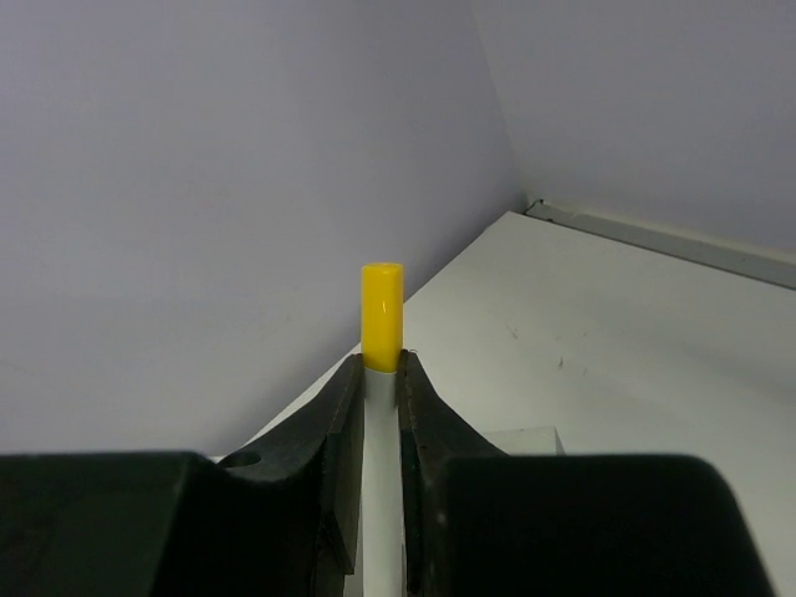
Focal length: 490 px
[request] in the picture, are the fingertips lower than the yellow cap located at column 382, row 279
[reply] yes
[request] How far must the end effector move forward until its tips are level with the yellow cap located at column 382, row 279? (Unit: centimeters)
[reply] 1.2 centimeters
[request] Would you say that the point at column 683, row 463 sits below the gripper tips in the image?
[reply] yes
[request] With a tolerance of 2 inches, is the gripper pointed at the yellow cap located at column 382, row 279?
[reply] yes
